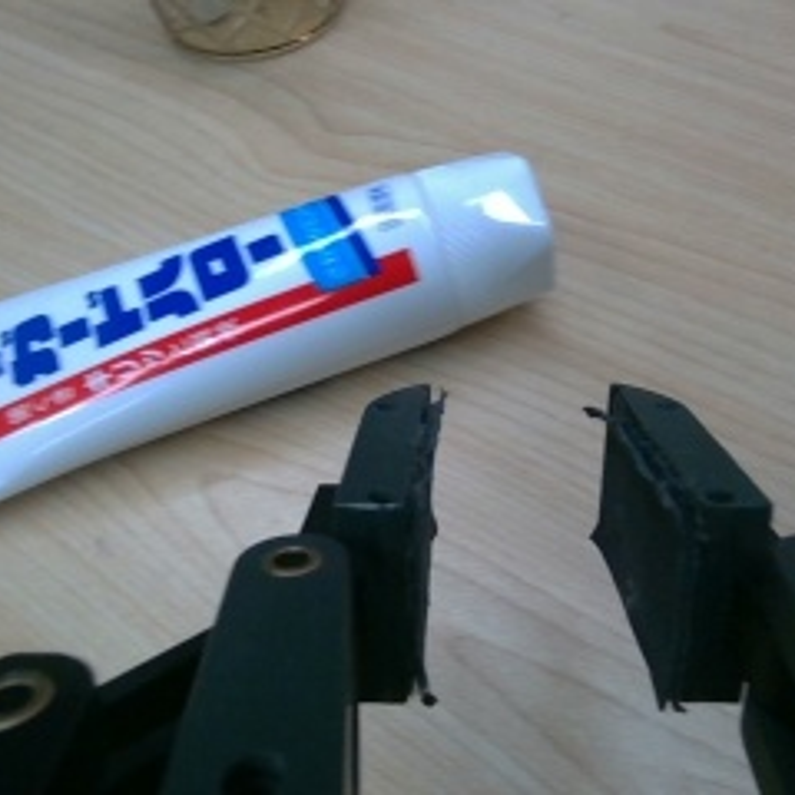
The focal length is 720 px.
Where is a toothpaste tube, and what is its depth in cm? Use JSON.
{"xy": [81, 369], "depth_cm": 15.9}
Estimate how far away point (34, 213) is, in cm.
22.0
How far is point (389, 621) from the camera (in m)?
0.077
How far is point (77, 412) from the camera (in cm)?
15.7
